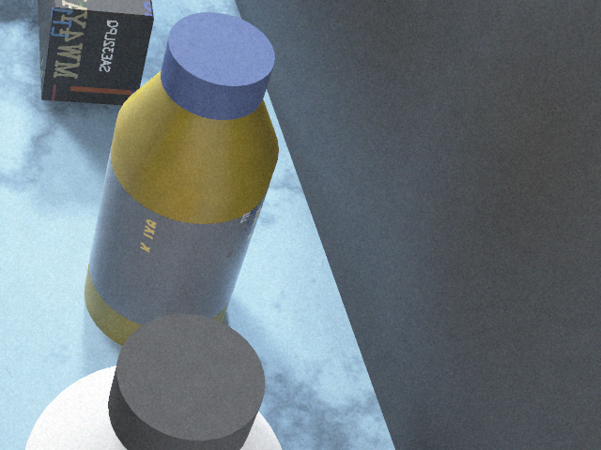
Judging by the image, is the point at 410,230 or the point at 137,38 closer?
the point at 410,230

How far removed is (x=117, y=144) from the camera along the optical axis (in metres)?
0.353

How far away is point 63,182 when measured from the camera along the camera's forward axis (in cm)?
44.3

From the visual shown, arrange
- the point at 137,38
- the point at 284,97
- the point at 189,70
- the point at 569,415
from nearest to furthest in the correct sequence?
1. the point at 569,415
2. the point at 189,70
3. the point at 137,38
4. the point at 284,97

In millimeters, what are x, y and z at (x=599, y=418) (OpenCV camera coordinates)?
(72, 47, 294)

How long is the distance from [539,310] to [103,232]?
0.139m

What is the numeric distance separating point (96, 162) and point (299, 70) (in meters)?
0.085

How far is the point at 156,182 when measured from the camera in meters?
0.346

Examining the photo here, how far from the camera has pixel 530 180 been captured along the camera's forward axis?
12.51 inches

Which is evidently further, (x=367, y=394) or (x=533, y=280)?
(x=367, y=394)

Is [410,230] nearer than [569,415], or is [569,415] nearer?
[569,415]

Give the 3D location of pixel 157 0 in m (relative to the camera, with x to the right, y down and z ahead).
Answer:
(-0.061, -0.096, 0.523)

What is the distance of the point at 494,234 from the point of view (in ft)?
1.103

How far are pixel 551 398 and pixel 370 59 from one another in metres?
0.143

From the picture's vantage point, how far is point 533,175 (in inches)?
12.44

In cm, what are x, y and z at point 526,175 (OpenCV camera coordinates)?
(5.9, -1.3, 31.9)

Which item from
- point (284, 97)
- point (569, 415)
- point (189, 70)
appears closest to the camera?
point (569, 415)

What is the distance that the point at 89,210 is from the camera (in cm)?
43.8

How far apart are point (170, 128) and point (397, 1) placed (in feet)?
0.300

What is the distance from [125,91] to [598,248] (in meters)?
0.233

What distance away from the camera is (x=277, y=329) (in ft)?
1.390

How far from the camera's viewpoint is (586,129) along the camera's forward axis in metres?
0.293

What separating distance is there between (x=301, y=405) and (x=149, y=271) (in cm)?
7.3
